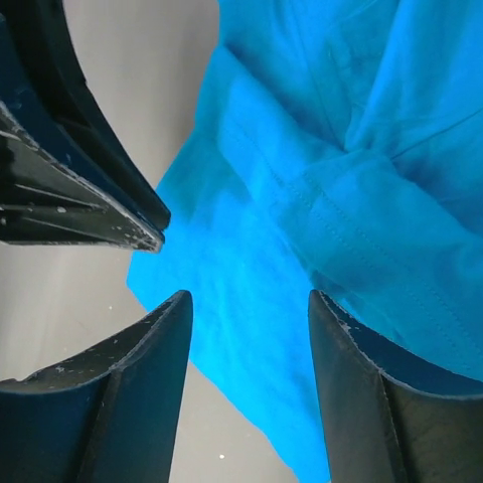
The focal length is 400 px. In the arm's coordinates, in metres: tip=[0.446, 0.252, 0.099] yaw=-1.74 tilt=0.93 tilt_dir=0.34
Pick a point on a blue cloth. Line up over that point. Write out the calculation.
Blue cloth: at (381, 153)
Where the gripper would land: (306, 279)
Offset right in the picture: about 0.033 m
Offset up in the picture: about 0.058 m
Picture right, in the arm's axes = (cos(yaw), sin(yaw)) = (cos(-1.74), sin(-1.74)) = (-0.168, -0.986)
Picture up, in the arm's axes = (-sin(yaw), cos(yaw)) = (0.986, -0.168)
Move = offset right * picture right + offset up * picture up = 0.033 * (-0.168, -0.986) + 0.058 * (0.986, -0.168) = (0.052, -0.042) m
Target = tip + move = (0.446, 0.252) + (0.052, -0.042) = (0.498, 0.210) m
Length of the move = sqrt(0.052^2 + (-0.042)^2) = 0.067 m
Lined up before moving (within 0.02 m)? 0.067 >= 0.02, so no
